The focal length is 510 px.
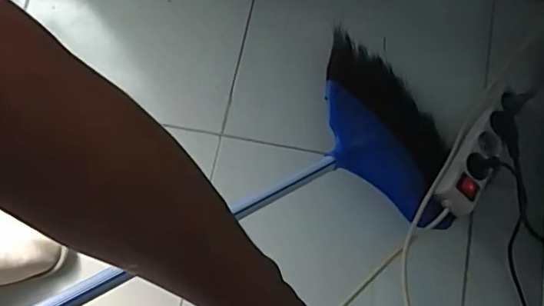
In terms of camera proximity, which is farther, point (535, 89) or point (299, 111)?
point (299, 111)

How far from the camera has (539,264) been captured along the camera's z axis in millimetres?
698

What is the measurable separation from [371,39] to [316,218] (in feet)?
1.07

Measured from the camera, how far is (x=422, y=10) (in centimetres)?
82.3

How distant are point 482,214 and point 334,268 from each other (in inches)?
10.62

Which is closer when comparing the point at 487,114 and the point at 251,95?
the point at 487,114

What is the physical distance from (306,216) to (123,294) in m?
0.33

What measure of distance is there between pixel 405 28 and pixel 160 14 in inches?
16.20

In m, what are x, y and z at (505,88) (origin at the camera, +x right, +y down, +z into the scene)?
(0.341, -0.094, 0.746)

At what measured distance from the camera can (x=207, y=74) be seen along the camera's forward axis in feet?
2.79

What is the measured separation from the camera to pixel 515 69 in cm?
74.8

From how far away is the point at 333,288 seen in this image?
665 mm

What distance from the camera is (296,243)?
26.13 inches

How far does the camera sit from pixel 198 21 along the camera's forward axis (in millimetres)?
878

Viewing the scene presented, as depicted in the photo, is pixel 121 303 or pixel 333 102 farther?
pixel 121 303

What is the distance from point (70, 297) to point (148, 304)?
14.63 inches

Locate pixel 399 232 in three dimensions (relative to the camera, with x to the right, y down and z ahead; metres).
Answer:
(0.166, 0.104, 0.664)

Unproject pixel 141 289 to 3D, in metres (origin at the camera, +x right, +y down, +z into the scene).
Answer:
(-0.202, 0.212, 0.793)

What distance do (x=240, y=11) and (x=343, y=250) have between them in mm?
450

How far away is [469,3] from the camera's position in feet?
2.66

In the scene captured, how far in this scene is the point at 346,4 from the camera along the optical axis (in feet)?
2.79
